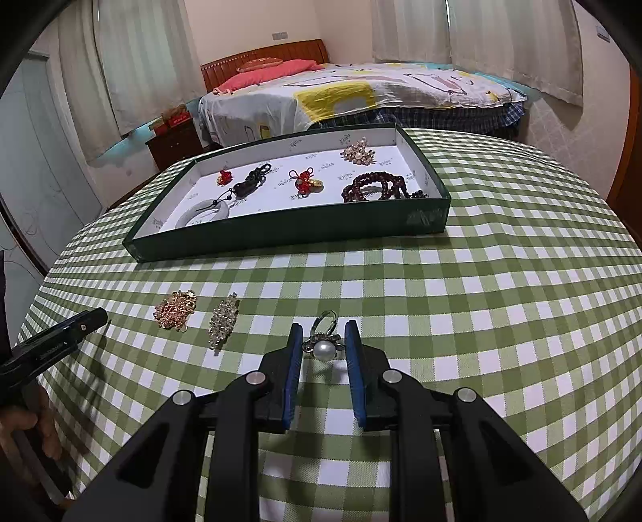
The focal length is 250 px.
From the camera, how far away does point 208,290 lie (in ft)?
0.608

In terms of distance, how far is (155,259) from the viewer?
227mm

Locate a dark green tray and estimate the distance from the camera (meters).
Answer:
(289,237), 0.197 meters

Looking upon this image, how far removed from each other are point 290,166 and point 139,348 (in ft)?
0.921

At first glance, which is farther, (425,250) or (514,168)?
(514,168)

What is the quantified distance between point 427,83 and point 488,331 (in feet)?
3.055

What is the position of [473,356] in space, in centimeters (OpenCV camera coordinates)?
(8.7, 5.0, 11.8)

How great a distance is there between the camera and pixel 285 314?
16.0 centimetres

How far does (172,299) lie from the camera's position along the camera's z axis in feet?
0.594

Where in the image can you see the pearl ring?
(323,348)

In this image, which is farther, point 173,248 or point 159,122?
point 159,122

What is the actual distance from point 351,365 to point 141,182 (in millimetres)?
2774

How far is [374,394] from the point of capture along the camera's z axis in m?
0.070

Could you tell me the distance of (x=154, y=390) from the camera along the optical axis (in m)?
0.130

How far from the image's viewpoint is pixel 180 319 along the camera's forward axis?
16.6 cm

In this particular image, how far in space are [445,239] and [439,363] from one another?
0.345 ft

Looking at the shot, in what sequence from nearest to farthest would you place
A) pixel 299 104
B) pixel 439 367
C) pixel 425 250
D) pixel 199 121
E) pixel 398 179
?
pixel 439 367, pixel 425 250, pixel 398 179, pixel 299 104, pixel 199 121

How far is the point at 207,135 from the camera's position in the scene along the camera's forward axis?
1.921 metres

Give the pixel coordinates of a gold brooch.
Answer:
[175, 310]

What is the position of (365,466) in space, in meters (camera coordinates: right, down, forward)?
(0.020, 0.096, 0.091)
